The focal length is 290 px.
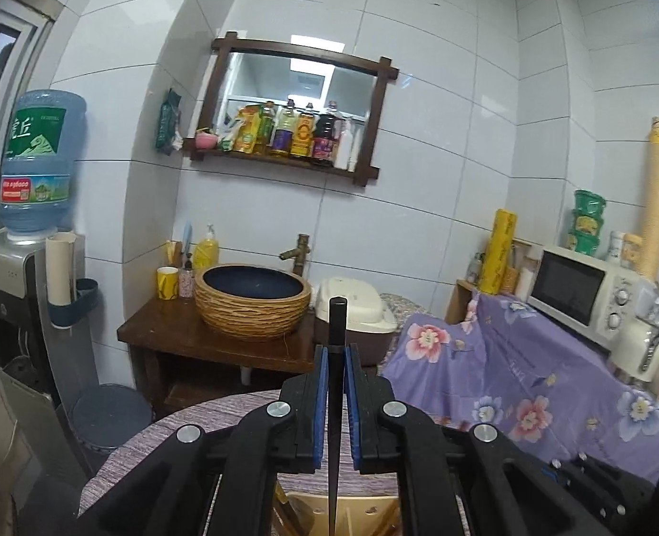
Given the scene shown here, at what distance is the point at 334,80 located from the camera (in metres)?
1.013

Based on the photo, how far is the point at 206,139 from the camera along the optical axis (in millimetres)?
916

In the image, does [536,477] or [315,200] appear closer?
[536,477]

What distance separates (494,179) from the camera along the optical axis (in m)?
1.192

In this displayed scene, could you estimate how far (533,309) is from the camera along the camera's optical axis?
2.908 feet

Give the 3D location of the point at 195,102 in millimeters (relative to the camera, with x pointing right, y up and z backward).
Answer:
(-540, 671, -951)

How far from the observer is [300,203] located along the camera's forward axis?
1.117 meters

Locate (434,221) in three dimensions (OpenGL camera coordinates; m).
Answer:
(0.454, 0.207, -1.206)

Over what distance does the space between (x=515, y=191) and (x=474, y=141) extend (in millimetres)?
312

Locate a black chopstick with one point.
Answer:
(335,415)

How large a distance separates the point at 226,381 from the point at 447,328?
2.612 feet

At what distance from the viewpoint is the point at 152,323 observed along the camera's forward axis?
76.5 centimetres

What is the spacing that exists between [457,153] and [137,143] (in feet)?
4.011

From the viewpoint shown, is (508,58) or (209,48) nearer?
(209,48)

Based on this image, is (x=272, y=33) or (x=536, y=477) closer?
(x=536, y=477)

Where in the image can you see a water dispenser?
(26, 263)

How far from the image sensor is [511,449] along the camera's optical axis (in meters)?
0.053

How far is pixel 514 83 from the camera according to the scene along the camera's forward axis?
3.517 ft

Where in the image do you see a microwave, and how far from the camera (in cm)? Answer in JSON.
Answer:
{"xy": [578, 288], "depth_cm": 69.3}

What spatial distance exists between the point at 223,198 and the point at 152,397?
2.537 feet
